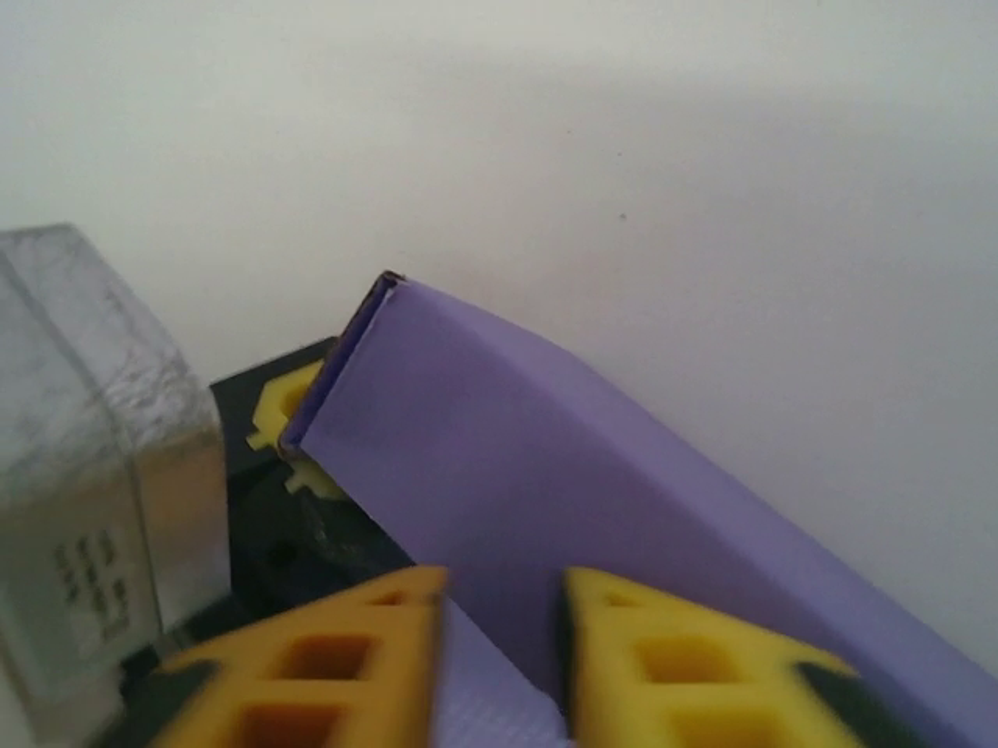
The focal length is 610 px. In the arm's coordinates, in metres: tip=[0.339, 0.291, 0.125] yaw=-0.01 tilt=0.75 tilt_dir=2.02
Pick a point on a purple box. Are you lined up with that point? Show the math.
Purple box: at (487, 448)
Spot straight below the gripper: (513, 602)
Gap right in the image ≈ -0.003 m
Gap up in the image ≈ 0.025 m
Image right, in the arm's axes = (cos(yaw), sin(yaw)) = (cos(-0.01), sin(-0.01)) = (1.000, -0.010)
Image up, in the arm's axes = (-sin(yaw), cos(yaw)) = (0.010, 1.000)
Move = gap right * image right + gap up * image up = -0.003 * (1.000, -0.010) + 0.025 * (0.010, 1.000) = (-0.003, 0.025) m
New position = tip + move = (0.339, 0.291) + (-0.003, 0.025) = (0.336, 0.316) m
Distance to move = sqrt((-0.003)^2 + 0.025^2) = 0.025 m
Lined up (within 0.02 m)? 0.025 >= 0.02, so no
